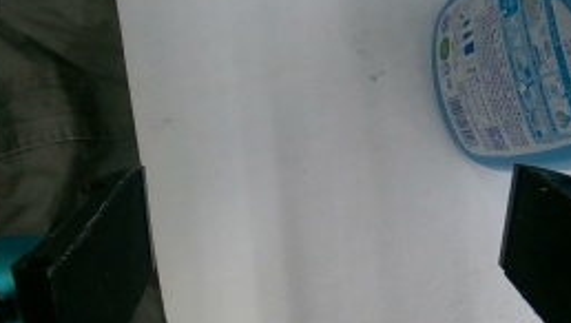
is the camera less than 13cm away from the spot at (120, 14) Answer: No
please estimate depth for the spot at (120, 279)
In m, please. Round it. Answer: 0.09
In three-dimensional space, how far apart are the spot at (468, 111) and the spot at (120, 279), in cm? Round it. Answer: 18
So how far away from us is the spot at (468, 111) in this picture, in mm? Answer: 216
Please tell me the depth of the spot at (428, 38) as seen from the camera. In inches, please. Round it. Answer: 10
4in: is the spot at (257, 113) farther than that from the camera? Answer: Yes
